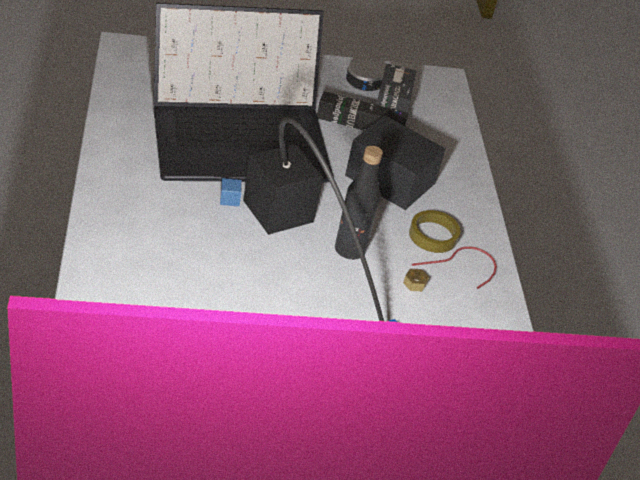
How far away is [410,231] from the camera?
2.060m

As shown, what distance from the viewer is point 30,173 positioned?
305.3 centimetres

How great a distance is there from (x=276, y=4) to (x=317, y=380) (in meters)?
2.697

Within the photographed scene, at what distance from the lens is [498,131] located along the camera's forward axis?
3.561 meters

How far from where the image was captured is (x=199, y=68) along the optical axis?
221.1 cm

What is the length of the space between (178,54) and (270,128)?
0.237 meters

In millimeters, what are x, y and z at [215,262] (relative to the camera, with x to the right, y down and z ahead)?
(-186, 40, 1932)

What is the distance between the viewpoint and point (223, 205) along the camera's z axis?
6.717 feet

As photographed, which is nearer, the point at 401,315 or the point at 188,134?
the point at 401,315

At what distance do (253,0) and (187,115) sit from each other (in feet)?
5.958

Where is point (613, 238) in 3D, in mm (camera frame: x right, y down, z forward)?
(878, -4, 3247)

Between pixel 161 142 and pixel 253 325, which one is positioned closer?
pixel 253 325

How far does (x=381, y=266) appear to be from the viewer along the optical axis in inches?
78.44

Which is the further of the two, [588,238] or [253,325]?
[588,238]

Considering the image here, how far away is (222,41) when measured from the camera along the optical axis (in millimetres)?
2200

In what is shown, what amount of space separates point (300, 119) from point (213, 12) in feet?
0.926

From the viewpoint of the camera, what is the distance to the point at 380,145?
2.107 metres
